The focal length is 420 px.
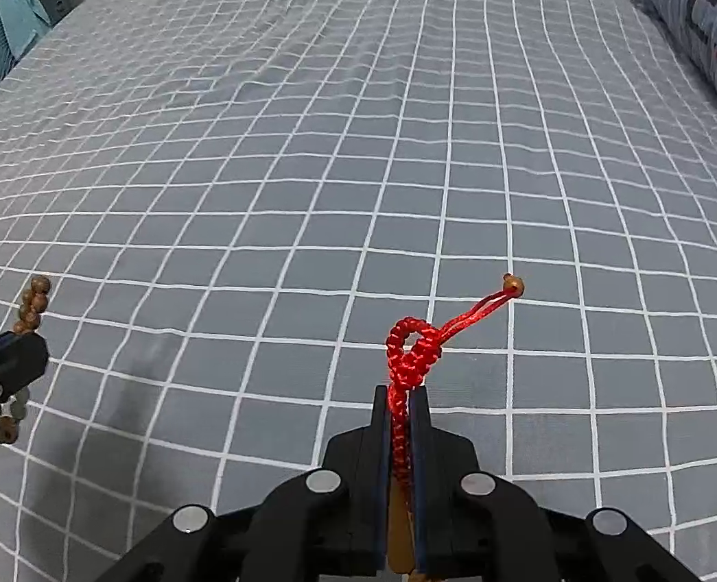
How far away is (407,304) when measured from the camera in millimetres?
259

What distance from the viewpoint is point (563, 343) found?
23.2 centimetres

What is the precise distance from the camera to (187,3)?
2.189 feet

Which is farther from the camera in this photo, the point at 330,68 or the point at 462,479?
the point at 330,68

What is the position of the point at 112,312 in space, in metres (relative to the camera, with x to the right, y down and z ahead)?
(-0.181, 0.015, 0.272)

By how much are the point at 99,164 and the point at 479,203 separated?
402 mm

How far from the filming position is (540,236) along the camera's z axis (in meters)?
0.29

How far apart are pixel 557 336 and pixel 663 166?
269 mm

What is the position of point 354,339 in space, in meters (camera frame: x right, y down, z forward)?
(-0.003, 0.028, 0.246)

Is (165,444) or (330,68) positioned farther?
(330,68)

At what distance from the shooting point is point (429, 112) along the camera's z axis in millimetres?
402

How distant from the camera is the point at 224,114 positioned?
0.43m

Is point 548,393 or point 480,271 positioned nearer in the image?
point 548,393

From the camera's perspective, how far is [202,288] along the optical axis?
0.916 feet

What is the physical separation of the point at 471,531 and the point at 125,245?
337mm

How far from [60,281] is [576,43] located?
2.364 ft

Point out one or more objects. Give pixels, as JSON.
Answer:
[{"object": "red braided cord bracelet", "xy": [413, 347]}, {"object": "bead bracelet", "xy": [33, 301]}]

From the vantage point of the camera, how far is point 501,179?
331mm
